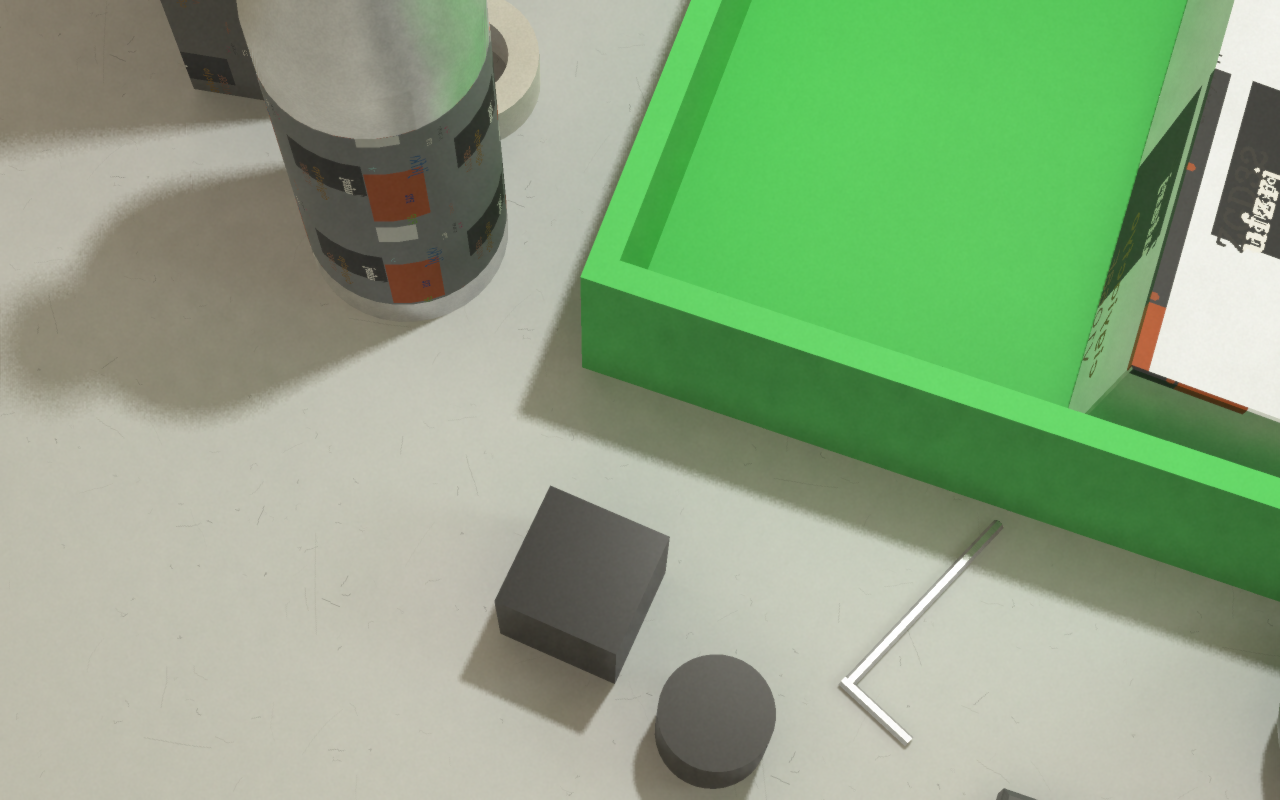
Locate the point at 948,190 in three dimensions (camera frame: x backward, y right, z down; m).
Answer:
(-0.700, 0.110, -0.075)

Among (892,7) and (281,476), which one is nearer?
(281,476)

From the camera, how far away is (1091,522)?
2.118 ft

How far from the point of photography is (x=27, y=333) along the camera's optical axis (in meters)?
0.677

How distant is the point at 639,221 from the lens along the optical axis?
0.624m

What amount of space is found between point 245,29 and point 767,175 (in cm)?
22.2

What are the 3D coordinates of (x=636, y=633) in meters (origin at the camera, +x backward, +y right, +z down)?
(-0.638, -0.001, 0.076)

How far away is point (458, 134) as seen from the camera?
0.578 metres

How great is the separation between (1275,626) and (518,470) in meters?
0.256

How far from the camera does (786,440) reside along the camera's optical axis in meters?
0.669

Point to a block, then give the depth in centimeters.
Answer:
(582, 584), 60.7 centimeters

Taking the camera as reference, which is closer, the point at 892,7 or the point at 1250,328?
the point at 1250,328

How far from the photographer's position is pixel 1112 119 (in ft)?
2.336

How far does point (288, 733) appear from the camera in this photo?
2.065 ft

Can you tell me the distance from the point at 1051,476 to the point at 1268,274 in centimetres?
9.1

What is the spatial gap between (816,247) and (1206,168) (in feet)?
0.456

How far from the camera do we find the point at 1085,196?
2.299ft
